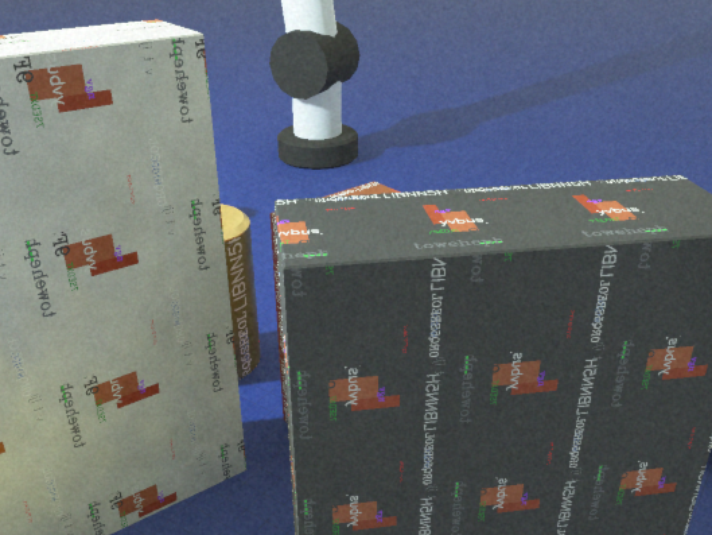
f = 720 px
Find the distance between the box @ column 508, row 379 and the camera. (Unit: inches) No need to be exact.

11

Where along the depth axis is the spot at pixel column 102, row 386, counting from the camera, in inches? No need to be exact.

14

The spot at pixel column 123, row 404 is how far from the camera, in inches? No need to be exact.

15

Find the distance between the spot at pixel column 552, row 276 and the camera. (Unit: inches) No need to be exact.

10

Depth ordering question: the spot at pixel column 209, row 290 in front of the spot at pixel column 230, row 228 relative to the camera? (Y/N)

Y

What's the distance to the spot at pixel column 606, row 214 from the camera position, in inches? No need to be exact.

11

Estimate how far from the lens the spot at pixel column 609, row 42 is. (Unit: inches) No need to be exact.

69

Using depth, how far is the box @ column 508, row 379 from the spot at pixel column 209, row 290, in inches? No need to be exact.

7

